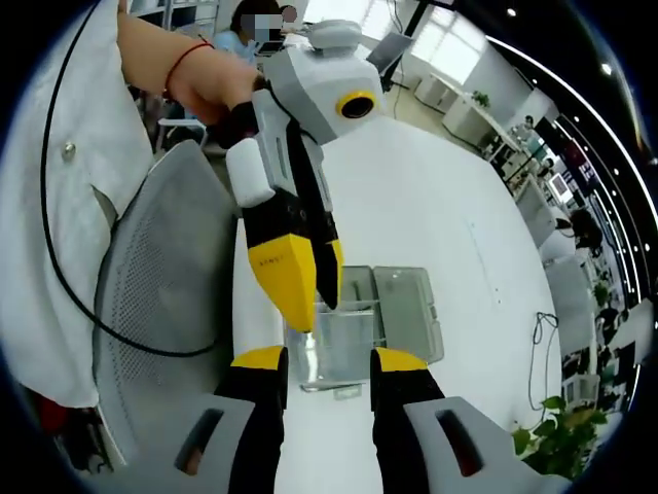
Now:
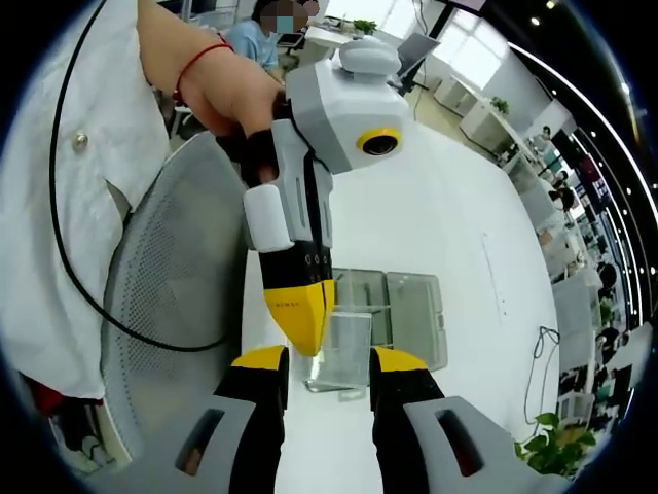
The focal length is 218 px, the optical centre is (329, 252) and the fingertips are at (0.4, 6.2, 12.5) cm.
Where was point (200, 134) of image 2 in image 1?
[183, 142]
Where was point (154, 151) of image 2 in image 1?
[139, 161]
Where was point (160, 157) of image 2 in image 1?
[145, 167]
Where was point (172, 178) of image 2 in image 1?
[157, 186]
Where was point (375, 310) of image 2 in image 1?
[365, 305]
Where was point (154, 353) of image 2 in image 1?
[146, 359]
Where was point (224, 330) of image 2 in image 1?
[216, 335]
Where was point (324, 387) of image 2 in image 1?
[321, 387]
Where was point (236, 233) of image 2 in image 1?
[224, 239]
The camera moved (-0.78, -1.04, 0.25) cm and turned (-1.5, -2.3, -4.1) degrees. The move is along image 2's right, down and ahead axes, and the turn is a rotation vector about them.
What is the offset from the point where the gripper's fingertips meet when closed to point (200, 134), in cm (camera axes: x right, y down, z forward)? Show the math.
Match in image 1: (183, 142)
Lens distortion: too large to triangulate
Depth ≈ 19.8 cm
Right of the camera ≈ -15.3 cm
Down from the camera ≈ -14.0 cm
Offset = (right, down, depth) − fingertips = (-15.3, -14.0, 19.8) − (0.4, 6.2, 12.5) = (-15.7, -20.2, 7.3) cm
Would the fingertips close on that exact spot? no
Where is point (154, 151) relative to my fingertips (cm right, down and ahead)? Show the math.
Match in image 1: (139, 161)
Lens distortion: too large to triangulate
Depth ≈ 14.1 cm
Right of the camera ≈ -16.7 cm
Down from the camera ≈ -9.6 cm
Offset = (right, down, depth) − fingertips = (-16.7, -9.6, 14.1) − (0.4, 6.2, 12.5) = (-17.1, -15.8, 1.6) cm
Would the fingertips close on that exact spot? no
